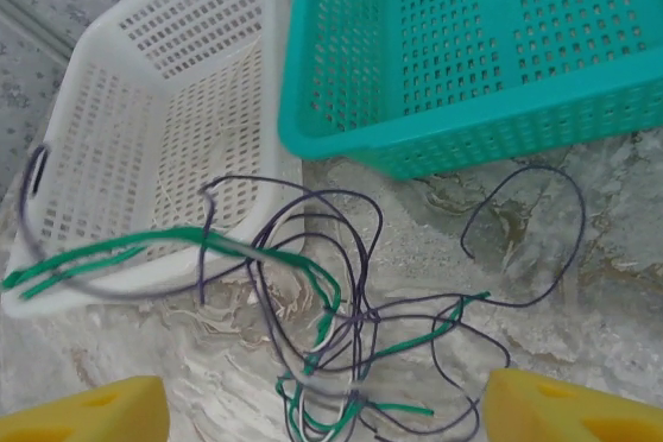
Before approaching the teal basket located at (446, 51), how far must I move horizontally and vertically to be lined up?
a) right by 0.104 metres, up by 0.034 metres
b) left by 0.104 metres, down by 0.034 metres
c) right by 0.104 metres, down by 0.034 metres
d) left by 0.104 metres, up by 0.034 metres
a) right by 0.104 metres, up by 0.034 metres
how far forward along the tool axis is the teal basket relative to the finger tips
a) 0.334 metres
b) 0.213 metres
a) 0.334 metres
